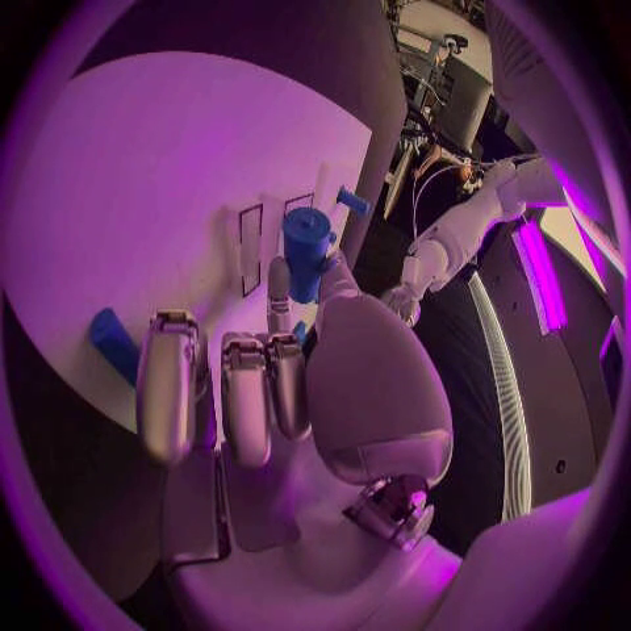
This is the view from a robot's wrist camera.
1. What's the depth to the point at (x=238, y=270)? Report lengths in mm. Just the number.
124
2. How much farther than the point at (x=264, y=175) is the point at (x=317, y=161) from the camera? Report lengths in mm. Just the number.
44
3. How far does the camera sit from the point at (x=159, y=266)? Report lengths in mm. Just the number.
67
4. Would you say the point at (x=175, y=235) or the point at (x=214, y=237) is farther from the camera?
point at (x=214, y=237)
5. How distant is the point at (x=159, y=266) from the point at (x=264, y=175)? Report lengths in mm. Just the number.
80
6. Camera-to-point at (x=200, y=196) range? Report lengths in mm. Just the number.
72
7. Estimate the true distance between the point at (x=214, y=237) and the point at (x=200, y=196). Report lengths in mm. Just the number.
23
